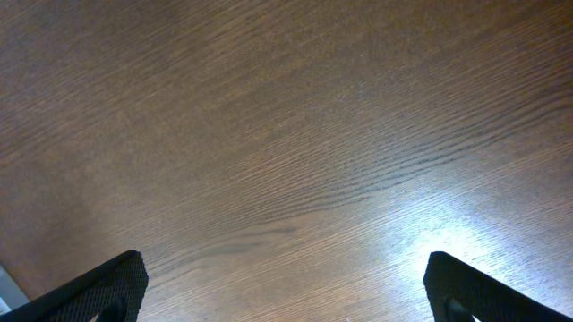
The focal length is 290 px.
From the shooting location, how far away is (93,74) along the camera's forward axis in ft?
0.840

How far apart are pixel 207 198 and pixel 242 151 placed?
57 millimetres

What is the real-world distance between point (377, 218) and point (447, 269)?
0.195 metres

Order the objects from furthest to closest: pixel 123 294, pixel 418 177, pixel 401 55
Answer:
pixel 418 177, pixel 401 55, pixel 123 294

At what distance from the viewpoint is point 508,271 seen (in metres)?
0.277

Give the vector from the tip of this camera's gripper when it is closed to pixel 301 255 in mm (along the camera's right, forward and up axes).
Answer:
(17, 189, -59)

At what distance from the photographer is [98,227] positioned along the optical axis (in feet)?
0.945

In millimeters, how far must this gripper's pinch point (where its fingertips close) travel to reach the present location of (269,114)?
178

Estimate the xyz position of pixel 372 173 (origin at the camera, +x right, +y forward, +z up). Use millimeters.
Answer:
(80, 263, -12)

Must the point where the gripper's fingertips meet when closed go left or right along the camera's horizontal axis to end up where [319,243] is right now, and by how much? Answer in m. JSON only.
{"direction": "right", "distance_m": 0.034}

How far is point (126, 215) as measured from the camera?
0.284 m

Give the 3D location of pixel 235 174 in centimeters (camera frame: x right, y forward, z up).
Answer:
(-4.5, 26.9, -1.4)

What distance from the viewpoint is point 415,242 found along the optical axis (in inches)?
10.83

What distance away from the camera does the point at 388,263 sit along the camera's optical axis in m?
0.281

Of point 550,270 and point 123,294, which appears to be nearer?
point 123,294

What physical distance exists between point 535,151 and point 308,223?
210 millimetres

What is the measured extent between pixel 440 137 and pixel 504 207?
9.2cm

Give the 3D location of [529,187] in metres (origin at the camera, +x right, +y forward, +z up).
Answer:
(0.221, 0.258, -0.025)

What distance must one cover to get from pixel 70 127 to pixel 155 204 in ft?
0.345

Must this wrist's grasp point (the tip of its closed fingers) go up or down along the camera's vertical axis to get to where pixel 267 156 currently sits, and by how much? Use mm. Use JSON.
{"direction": "up", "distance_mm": 37}

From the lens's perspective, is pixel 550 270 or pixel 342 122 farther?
pixel 550 270

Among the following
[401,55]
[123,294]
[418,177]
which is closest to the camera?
[123,294]

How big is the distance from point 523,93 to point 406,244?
16.5 cm

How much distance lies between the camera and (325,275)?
287 mm

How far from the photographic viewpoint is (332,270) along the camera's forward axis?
0.285 meters

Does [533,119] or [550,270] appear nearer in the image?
[533,119]

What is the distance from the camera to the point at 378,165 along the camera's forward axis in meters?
0.261
